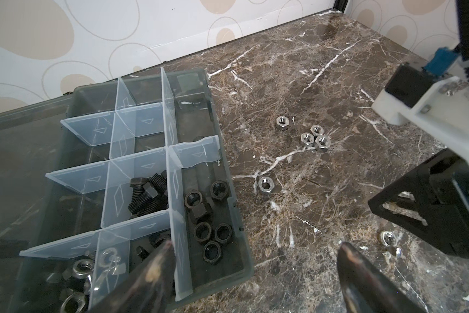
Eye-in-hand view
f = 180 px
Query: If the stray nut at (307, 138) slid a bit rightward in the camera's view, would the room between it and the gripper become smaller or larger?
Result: Larger.
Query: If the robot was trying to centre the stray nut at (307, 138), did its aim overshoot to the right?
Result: No.
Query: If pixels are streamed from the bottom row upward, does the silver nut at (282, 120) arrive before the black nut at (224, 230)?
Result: No.
